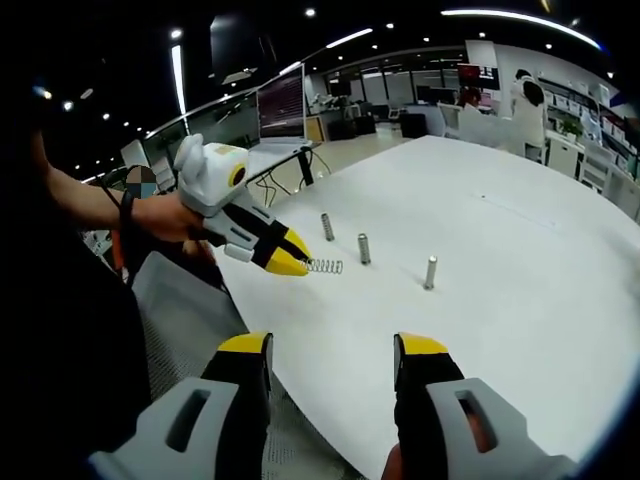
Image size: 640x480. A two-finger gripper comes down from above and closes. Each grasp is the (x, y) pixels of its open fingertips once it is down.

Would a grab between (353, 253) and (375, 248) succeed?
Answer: Yes

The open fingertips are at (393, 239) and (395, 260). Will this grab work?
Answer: No

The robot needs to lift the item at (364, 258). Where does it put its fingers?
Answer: [[351, 253], [376, 247]]

